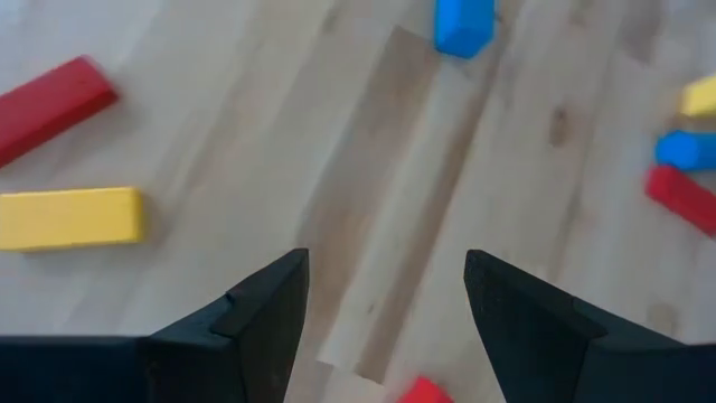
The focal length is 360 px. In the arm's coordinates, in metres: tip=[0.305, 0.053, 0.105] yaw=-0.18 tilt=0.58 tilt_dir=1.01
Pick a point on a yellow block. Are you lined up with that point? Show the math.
Yellow block: pixel (63, 218)
Going straight down, the gripper lands at: (331, 270)
Offset right in the picture ≈ -0.141 m
Offset up in the picture ≈ 0.027 m
Picture right, in the arm's axes = (cos(yaw), sin(yaw)) = (cos(-0.18), sin(-0.18)) = (0.984, -0.179)
Picture up, in the arm's axes = (-sin(yaw), cos(yaw)) = (0.179, 0.984)
Move = offset right · picture right + offset up · picture up = -0.141 · (0.984, -0.179) + 0.027 · (0.179, 0.984) = (-0.134, 0.052) m
New position = tip + move = (0.305, 0.053) + (-0.134, 0.052) = (0.171, 0.105) m
Distance to move = √((-0.134)² + 0.052²) = 0.144 m
Lined up (within 0.02 m)? 0.144 ≥ 0.02, so no
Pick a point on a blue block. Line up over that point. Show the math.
Blue block: pixel (461, 18)
Going straight down, the gripper lands at: (331, 270)
Offset right in the picture ≈ 0.080 m
Offset up in the picture ≈ 0.164 m
Picture right, in the arm's axes = (cos(yaw), sin(yaw)) = (cos(-0.18), sin(-0.18)) = (0.984, -0.179)
Picture up, in the arm's axes = (-sin(yaw), cos(yaw)) = (0.179, 0.984)
Move = offset right · picture right + offset up · picture up = 0.080 · (0.984, -0.179) + 0.164 · (0.179, 0.984) = (0.108, 0.147) m
New position = tip + move = (0.305, 0.053) + (0.108, 0.147) = (0.413, 0.200) m
Distance to move = √(0.108² + 0.147²) = 0.182 m
Lined up before the move (within 0.02 m)? 0.182 ≥ 0.02, so no
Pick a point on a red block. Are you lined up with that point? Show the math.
Red block: pixel (71, 93)
Going straight down, the gripper lands at: (331, 270)
Offset right in the picture ≈ -0.144 m
Offset up in the picture ≈ 0.094 m
Picture right, in the arm's axes = (cos(yaw), sin(yaw)) = (cos(-0.18), sin(-0.18)) = (0.984, -0.179)
Picture up, in the arm's axes = (-sin(yaw), cos(yaw)) = (0.179, 0.984)
Move = offset right · picture right + offset up · picture up = -0.144 · (0.984, -0.179) + 0.094 · (0.179, 0.984) = (-0.125, 0.118) m
New position = tip + move = (0.305, 0.053) + (-0.125, 0.118) = (0.180, 0.171) m
Distance to move = √((-0.125)² + 0.118²) = 0.172 m
Lined up (within 0.02 m)? 0.172 ≥ 0.02, so no
